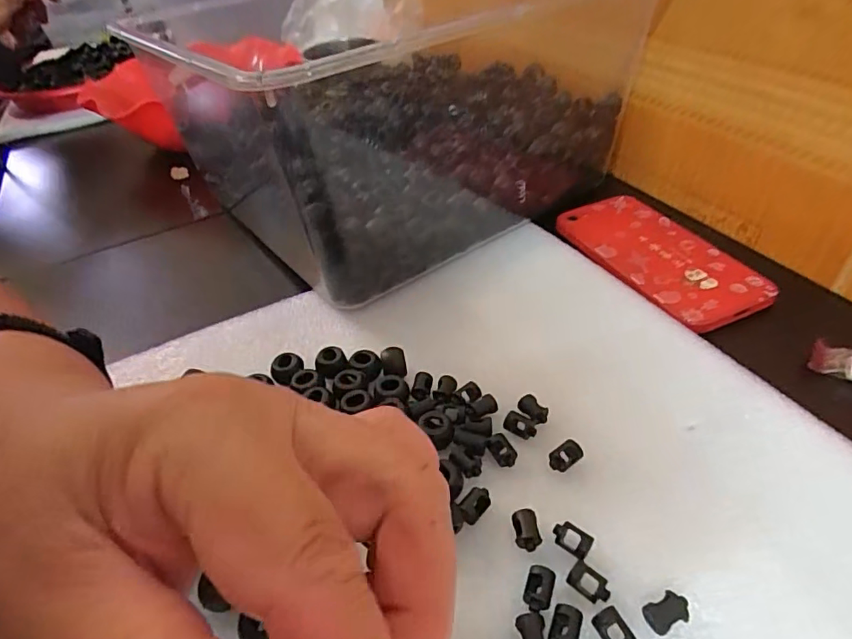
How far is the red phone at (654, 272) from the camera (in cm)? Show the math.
Edge pixels: (572, 209), (746, 316)
Actual size across the view ≈ 13.6 cm
Size in pixels = √((746 − 572)² + (316 − 209)²) = 204 px
Focal length ≈ 520 px
Distance = focal length × actual size ÷ size in pixels = 520 × 13.6 ÷ 204 = 34.7 cm
